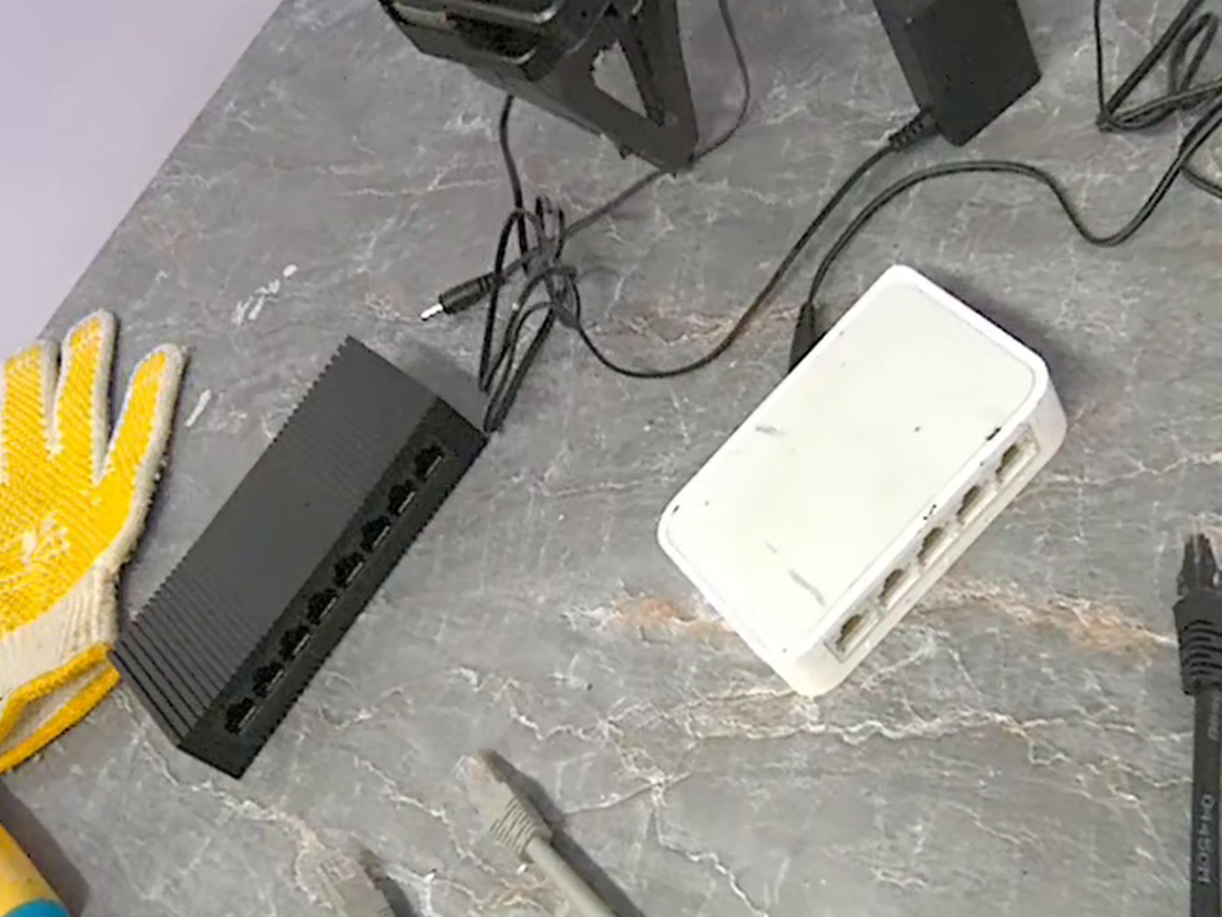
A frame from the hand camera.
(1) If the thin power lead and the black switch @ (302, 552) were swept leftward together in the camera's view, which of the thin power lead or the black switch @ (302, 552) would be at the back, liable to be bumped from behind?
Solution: the thin power lead
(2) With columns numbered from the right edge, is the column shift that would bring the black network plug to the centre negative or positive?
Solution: positive
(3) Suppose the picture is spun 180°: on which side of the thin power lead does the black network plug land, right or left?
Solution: left
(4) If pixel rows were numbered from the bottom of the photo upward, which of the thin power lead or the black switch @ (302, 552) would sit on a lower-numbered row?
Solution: the black switch
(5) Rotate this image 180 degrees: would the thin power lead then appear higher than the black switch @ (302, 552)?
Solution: no
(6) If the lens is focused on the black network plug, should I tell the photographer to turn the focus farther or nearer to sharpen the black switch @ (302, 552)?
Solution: farther
